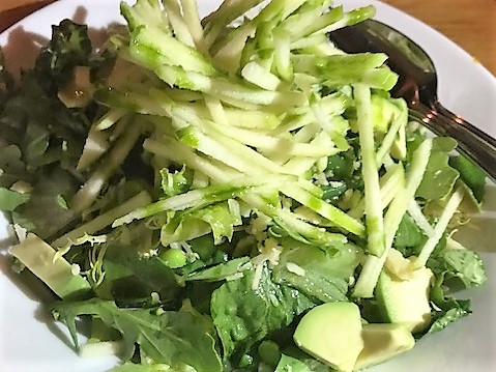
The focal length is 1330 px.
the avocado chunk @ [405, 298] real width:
25 mm
